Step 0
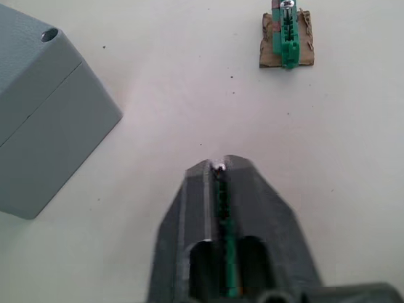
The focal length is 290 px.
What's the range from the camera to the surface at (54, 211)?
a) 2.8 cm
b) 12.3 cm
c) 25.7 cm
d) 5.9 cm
b)

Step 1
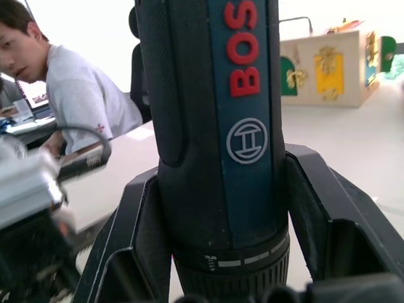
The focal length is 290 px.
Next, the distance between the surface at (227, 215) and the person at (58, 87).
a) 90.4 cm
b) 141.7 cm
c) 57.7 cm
a)

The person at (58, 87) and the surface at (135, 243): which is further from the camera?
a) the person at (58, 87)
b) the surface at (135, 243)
a)

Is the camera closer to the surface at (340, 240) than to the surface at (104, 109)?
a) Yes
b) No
a)

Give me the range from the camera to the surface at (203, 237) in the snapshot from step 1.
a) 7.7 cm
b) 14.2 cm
a)

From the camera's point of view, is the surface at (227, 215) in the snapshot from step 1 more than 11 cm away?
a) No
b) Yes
a)

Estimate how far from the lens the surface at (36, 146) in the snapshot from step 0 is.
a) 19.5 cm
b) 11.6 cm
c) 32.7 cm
b)

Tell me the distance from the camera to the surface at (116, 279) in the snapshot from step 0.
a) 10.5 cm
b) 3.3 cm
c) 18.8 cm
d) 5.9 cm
a)

